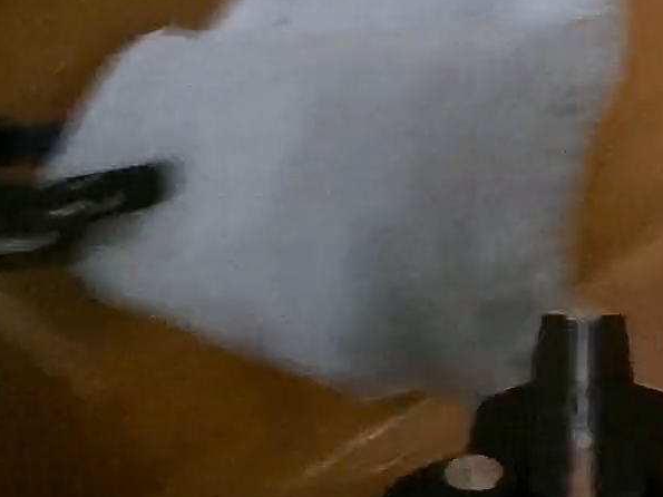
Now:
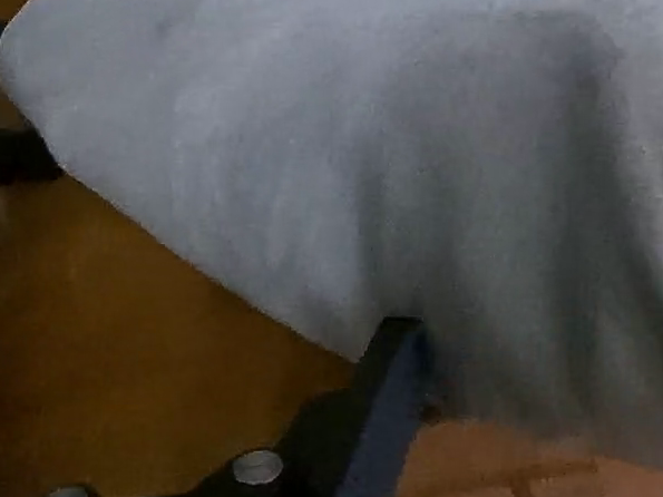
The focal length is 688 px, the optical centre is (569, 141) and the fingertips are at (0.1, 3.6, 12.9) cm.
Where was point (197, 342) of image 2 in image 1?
[255, 396]
